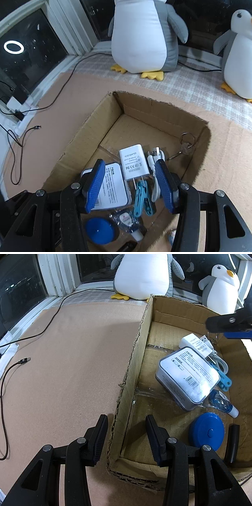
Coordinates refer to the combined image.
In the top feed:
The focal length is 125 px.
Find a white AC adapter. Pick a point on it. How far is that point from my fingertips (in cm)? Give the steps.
Where the fingertips would meet: pixel (130, 164), depth ≈ 12.9 cm
White AC adapter: pixel (134, 161), depth ≈ 17.2 cm
Ahead = object depth - fingertip depth = 17.2 - 12.9 = 4.3 cm
Right of the fingertips ≈ 0.6 cm
Down from the fingertips ≈ 0.9 cm
Straight-line distance = sqrt(ahead^2 + right^2 + down^2) = sqrt(4.3^2 + 0.6^2 + 0.9^2) = 4.4 cm
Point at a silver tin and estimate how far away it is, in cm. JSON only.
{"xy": [112, 189], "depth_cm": 16.0}
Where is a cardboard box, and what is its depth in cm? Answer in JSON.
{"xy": [97, 119], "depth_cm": 20.2}
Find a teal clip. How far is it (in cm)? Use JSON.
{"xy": [141, 199], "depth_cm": 14.9}
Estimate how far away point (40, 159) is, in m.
0.257
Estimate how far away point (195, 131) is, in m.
0.161
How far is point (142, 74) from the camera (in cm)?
29.0
